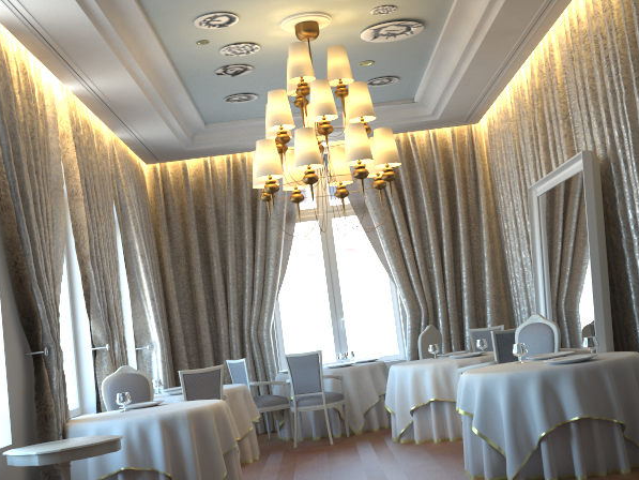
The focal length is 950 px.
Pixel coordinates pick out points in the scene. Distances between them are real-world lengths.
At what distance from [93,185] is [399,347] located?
18.7ft

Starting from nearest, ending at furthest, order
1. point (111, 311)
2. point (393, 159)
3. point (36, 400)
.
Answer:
point (36, 400) < point (393, 159) < point (111, 311)

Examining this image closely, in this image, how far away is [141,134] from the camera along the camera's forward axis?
1199cm

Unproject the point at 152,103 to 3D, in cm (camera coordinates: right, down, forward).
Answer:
(-188, -154, 1063)

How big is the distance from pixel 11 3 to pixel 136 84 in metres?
2.60

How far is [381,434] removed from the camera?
11.6 m

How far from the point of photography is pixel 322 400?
1136 centimetres

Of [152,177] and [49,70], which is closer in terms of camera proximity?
[49,70]

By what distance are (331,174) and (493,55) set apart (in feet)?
7.81

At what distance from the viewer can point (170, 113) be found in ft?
37.1

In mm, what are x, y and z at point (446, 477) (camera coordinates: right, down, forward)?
(1057, 1965, 7959)

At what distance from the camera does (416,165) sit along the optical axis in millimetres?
13977

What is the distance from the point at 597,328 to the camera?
328 inches

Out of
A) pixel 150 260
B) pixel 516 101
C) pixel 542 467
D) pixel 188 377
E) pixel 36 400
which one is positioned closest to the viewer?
pixel 542 467

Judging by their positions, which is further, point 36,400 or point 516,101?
point 516,101

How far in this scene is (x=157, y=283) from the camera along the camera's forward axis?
13.3 metres

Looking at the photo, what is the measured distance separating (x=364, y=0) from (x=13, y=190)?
3631mm

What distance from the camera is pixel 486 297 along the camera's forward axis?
45.1 feet

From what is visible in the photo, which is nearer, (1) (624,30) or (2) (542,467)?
(2) (542,467)

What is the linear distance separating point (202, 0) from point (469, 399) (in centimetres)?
411

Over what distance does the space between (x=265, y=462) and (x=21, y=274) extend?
3886mm

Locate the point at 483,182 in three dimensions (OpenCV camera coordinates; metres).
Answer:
(2.41, -0.84, 13.93)

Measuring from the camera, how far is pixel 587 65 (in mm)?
8934
